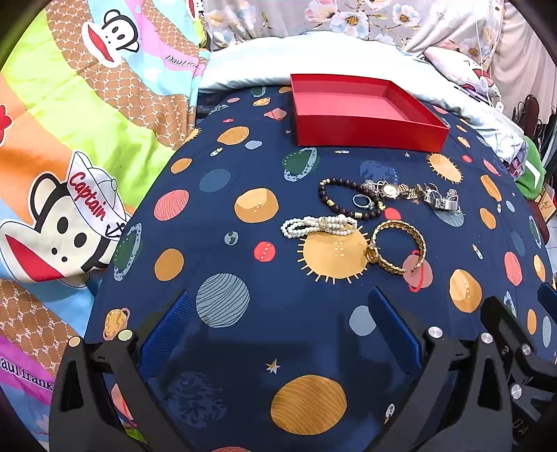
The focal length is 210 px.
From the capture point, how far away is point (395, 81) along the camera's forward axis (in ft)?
1.35

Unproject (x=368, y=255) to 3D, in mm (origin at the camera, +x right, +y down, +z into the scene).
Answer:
(82, 26, 181)

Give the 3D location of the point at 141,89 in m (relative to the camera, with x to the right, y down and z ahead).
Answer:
(-0.312, -0.310, 0.338)

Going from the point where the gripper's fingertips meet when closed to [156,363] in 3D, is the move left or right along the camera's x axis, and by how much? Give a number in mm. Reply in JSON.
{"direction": "left", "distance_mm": 50}

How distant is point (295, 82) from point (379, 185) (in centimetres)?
33.1

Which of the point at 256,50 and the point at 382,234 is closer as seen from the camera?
the point at 382,234

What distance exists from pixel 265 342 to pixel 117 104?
1.527ft

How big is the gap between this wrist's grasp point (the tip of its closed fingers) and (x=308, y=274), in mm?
53

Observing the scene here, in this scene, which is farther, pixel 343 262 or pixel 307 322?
pixel 343 262

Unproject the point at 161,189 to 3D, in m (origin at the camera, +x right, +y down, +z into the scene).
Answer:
(-0.158, -0.050, 0.256)

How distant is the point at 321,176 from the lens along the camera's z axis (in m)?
0.25

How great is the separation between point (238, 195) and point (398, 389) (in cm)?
24.6

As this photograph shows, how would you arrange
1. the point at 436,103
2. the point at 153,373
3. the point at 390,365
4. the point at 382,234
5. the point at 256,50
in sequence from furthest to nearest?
the point at 256,50 > the point at 436,103 > the point at 382,234 > the point at 390,365 > the point at 153,373

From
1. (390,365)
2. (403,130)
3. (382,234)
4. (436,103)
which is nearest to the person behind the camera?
(390,365)

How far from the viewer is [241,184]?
245 mm

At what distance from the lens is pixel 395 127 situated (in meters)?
0.24

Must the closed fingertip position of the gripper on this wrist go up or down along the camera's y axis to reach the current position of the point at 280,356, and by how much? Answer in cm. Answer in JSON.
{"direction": "down", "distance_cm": 6.2}

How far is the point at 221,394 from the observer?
12.0cm

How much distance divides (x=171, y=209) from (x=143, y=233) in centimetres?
4.5

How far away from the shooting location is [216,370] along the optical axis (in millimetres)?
132

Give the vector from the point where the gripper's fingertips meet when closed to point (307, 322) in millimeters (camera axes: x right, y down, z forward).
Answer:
(23, 40, 22)

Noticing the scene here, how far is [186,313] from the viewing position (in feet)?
0.33

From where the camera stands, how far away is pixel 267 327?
0.15 metres

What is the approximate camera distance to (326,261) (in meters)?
0.18

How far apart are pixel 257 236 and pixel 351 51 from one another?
995mm

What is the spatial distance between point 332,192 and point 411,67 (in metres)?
0.92
